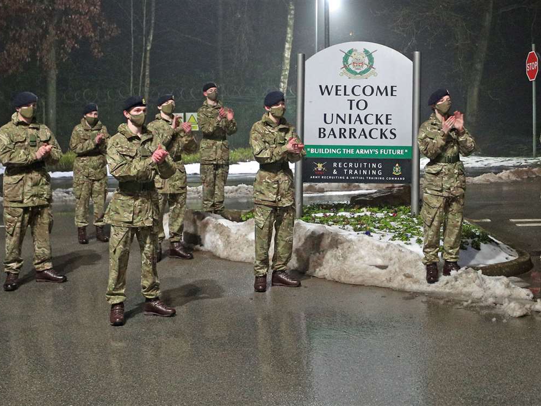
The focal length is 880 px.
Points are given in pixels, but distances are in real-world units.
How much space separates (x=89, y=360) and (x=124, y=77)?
3145cm

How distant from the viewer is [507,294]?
845 cm

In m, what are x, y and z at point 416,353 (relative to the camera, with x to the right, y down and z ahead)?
(1.11, 1.14, 6.68)

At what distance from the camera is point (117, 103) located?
3471cm

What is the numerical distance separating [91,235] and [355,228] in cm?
426

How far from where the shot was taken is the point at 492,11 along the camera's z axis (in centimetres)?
3169

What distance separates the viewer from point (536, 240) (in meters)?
12.0

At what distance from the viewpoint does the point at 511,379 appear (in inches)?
234

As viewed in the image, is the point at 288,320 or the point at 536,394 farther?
the point at 288,320

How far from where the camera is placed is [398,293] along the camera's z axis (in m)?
8.91

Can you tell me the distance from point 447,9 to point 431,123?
22819 mm

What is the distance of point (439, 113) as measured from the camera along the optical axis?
9279mm

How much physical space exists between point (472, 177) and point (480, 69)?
39.2ft

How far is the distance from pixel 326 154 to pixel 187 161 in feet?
50.7

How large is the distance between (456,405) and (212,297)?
152 inches

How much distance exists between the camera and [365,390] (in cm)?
582

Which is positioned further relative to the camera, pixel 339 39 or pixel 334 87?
pixel 339 39

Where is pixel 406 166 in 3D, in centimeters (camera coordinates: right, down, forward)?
(188, -51, 1215)

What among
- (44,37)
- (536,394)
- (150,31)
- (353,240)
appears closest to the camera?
(536,394)

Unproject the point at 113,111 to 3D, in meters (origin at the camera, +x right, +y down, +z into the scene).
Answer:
(-6.02, -3.49, 34.21)

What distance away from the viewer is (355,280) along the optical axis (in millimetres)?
9432

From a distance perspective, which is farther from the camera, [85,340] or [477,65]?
[477,65]

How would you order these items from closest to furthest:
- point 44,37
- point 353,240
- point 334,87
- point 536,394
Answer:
point 536,394
point 353,240
point 334,87
point 44,37
